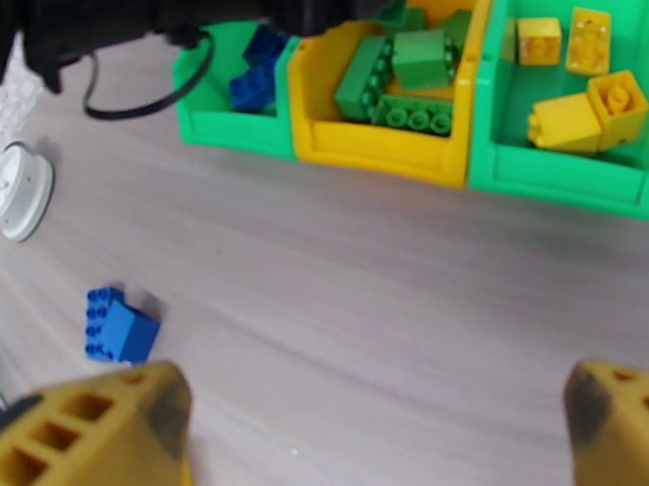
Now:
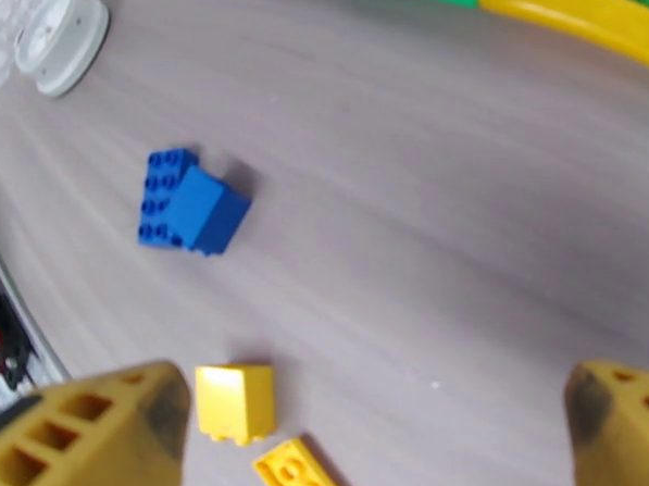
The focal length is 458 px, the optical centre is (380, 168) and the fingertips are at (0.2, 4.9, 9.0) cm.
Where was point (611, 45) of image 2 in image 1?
[400, 173]
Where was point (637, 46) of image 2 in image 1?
[421, 170]
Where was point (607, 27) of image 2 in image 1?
[395, 159]
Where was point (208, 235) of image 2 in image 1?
[129, 350]
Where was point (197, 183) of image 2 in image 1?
[118, 312]
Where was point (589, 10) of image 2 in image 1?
[379, 147]
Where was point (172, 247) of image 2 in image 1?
[108, 360]
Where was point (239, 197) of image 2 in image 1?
[151, 321]
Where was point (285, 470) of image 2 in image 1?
out of view
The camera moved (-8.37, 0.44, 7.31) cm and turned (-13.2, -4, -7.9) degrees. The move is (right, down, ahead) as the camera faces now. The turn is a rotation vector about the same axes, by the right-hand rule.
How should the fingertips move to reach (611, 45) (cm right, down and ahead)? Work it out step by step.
Match in image 1: (400, 173)
Lens distortion: too large to triangulate
Depth by eye ≈ 20.6 cm
Right of the camera ≈ 12.0 cm
Down from the camera ≈ -6.4 cm
Offset = (right, down, depth) − fingertips = (12.0, -6.4, 20.6) − (0.2, 4.9, 9.0) = (11.8, -11.3, 11.6) cm
Is that point where the fingertips would close? no
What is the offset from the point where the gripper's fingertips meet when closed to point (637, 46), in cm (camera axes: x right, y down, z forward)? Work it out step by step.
Match in image 1: (421, 170)
Lens distortion: too large to triangulate
Depth by eye ≈ 19.6 cm
Right of the camera ≈ 13.0 cm
Down from the camera ≈ -6.2 cm
Offset = (right, down, depth) − fingertips = (13.0, -6.2, 19.6) − (0.2, 4.9, 9.0) = (12.8, -11.1, 10.6) cm
Is that point where the fingertips would close? no
